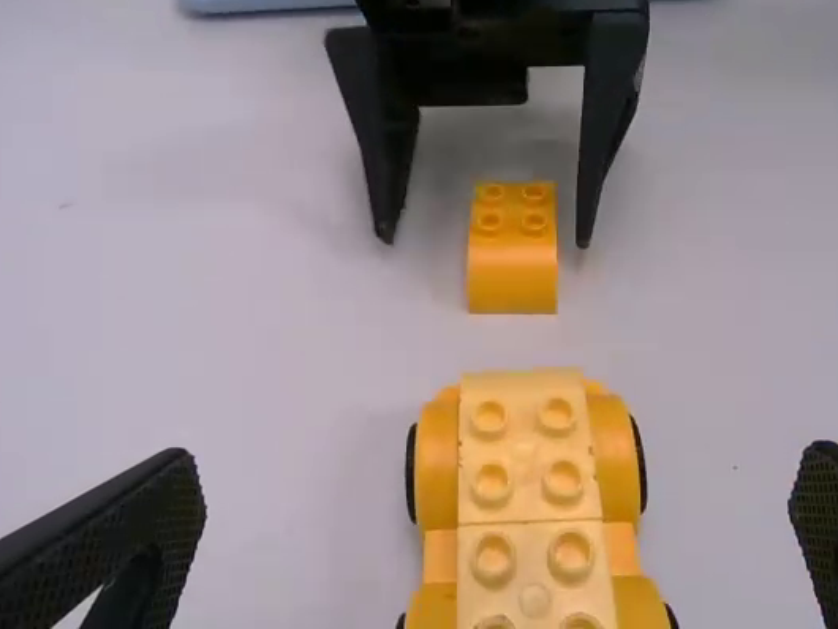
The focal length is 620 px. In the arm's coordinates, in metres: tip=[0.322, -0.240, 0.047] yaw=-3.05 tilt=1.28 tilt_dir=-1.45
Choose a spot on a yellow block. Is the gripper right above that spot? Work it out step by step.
Yellow block: pixel (511, 234)
Spot straight below the gripper: (521, 581)
Offset right in the picture: about 0.000 m
Offset up in the picture: about 0.121 m
Picture right, in the arm's axes = (cos(yaw), sin(yaw)) = (cos(-3.05), sin(-3.05)) = (-0.996, -0.091)
Picture up, in the arm's axes = (-sin(yaw), cos(yaw)) = (0.091, -0.996)
Move = offset right * picture right + offset up * picture up = 0.000 * (-0.996, -0.091) + 0.121 * (0.091, -0.996) = (0.011, -0.121) m
Target = tip + move = (0.322, -0.240) + (0.011, -0.121) = (0.333, -0.361) m
Length of the move = sqrt(0.011^2 + (-0.121)^2) = 0.121 m
Lined up (within 0.02 m)? 0.121 >= 0.02, so no
